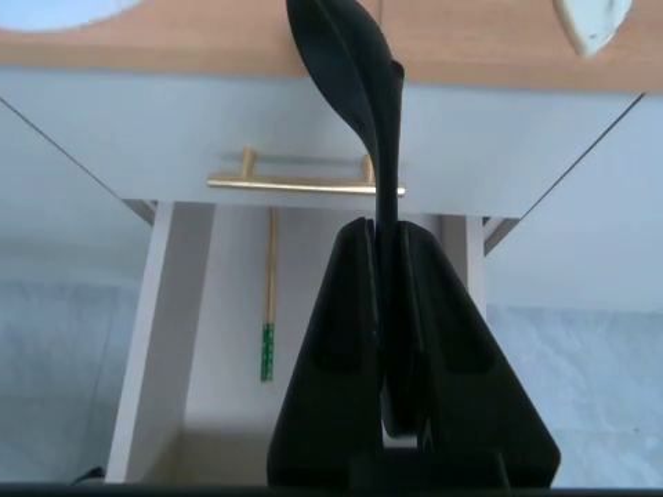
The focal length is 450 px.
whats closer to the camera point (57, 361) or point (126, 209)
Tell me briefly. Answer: Point (126, 209) is nearer.
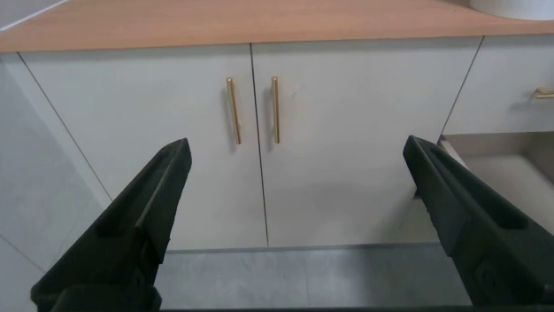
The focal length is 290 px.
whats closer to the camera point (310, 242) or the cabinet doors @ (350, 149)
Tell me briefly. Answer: The cabinet doors @ (350, 149) is nearer.
